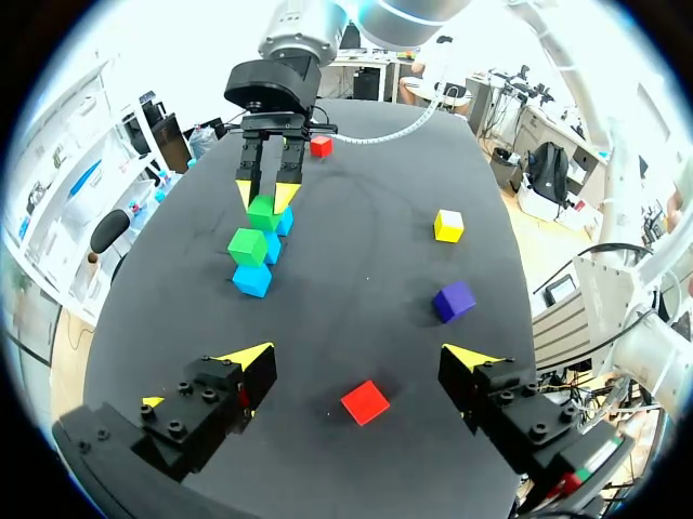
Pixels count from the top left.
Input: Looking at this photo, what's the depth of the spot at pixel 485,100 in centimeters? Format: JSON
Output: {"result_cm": 173.4}
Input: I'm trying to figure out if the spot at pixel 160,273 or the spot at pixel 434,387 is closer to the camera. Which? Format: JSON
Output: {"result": "spot at pixel 434,387"}
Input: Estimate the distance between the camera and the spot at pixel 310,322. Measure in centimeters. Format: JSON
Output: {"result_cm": 22.9}
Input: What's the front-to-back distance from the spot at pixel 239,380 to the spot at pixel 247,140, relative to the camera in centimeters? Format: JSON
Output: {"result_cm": 14.6}
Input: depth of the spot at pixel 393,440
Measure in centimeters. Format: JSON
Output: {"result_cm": 16.5}
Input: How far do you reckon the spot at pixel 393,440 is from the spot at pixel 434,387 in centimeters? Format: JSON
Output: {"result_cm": 6.7}
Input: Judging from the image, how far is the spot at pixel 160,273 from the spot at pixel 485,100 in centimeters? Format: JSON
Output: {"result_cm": 293.5}
